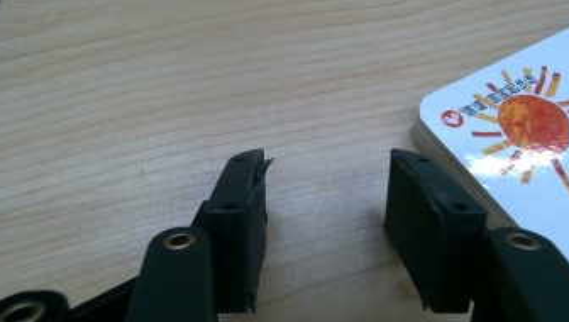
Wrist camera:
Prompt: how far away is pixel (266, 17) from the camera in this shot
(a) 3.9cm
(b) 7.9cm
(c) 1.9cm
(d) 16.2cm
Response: d

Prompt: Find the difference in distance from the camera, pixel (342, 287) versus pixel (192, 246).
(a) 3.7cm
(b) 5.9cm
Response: a

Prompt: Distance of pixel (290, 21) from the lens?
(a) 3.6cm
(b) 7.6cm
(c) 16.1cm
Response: c

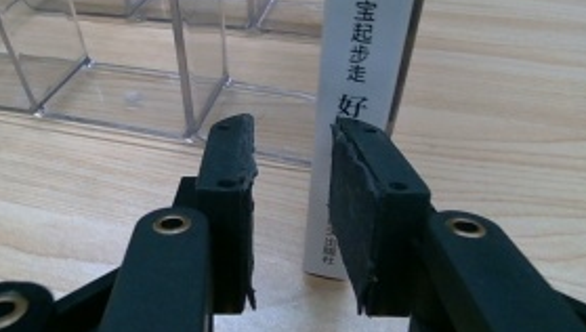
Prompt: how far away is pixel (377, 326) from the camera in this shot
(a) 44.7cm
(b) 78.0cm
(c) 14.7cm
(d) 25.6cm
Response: c

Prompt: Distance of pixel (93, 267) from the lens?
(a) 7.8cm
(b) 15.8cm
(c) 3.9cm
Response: b

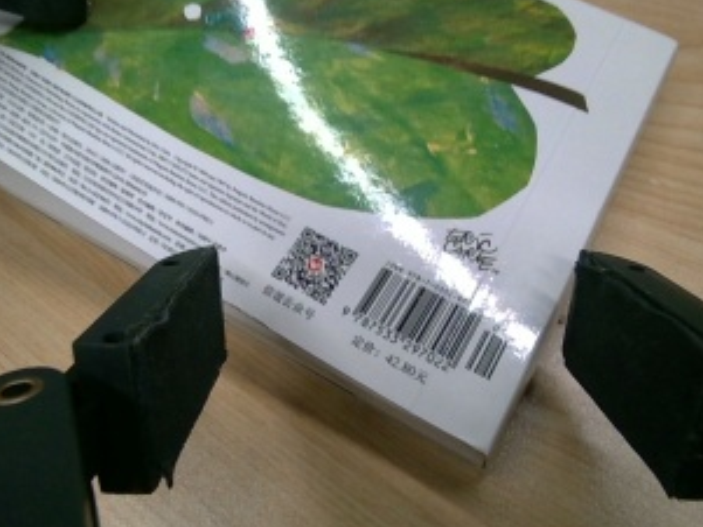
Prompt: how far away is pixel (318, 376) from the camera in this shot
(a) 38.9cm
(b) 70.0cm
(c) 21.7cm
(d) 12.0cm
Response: d

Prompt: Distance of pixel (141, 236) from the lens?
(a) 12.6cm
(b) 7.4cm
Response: a

